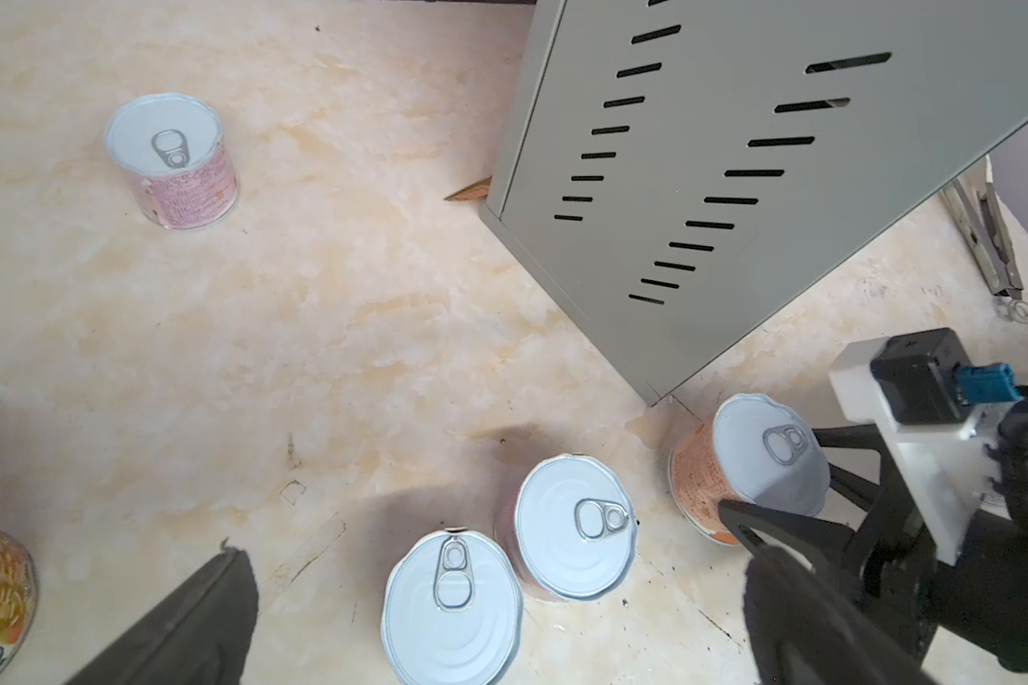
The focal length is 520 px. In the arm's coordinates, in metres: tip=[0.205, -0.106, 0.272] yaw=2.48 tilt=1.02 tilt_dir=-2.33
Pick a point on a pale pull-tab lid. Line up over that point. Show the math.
Pale pull-tab lid: pixel (752, 459)
Going straight down, the gripper lands at: (427, 613)
Offset right in the image ≈ 0.197 m
Offset up in the image ≈ 0.075 m
Image right, in the arm's axes = (cos(yaw), sin(yaw)) = (cos(2.48), sin(2.48)) = (-0.789, 0.614)
Image up, in the arm's axes = (-sin(yaw), cos(yaw)) = (-0.614, -0.789)
Move = offset right × image right + offset up × image up = 0.197 × (-0.789, 0.614) + 0.075 × (-0.614, -0.789) = (-0.201, 0.062) m
New position = tip + move = (0.205, -0.106) + (-0.201, 0.062) = (0.004, -0.044) m
Length of the move = √((-0.201)² + 0.062²) = 0.210 m
Lined up before moving (within 0.02 m)? 0.210 ≥ 0.02, so no
